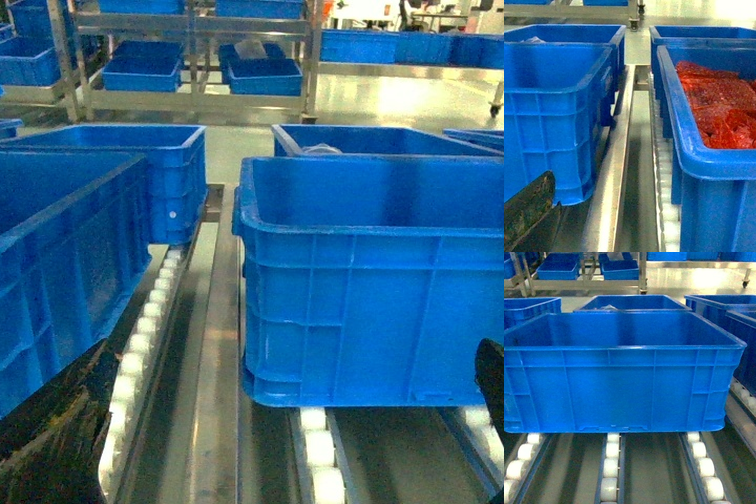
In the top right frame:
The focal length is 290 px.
The z-distance from the camera to the surface at (717, 197) is 21 cm.
As the crow flies, the surface at (717, 197) to the surface at (724, 163) is 4 cm.
Along the camera's viewing axis, the surface at (672, 226) is 36 cm out.
Between the surface at (704, 220) and the blue crate at (752, 176), the greater distance from the camera belongs to the surface at (704, 220).
With the surface at (754, 101) set to zero depth, the surface at (729, 35) sits at 54 cm.
Depth-wise, the surface at (707, 115) exceeds the surface at (724, 163) by 26 cm.
